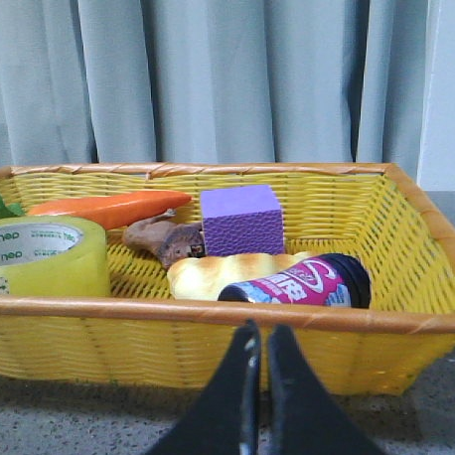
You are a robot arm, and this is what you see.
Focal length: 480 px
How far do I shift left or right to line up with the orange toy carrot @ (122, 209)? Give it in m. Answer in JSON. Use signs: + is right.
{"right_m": -0.119}
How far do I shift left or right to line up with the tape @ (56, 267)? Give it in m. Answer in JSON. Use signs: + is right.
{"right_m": -0.119}
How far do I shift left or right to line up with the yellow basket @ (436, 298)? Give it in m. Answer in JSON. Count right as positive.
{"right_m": 0.092}
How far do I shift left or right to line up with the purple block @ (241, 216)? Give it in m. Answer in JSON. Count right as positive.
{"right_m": -0.010}
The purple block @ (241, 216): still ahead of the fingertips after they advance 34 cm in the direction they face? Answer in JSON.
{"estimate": false}
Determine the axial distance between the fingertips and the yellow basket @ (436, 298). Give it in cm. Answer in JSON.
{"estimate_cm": 12.2}
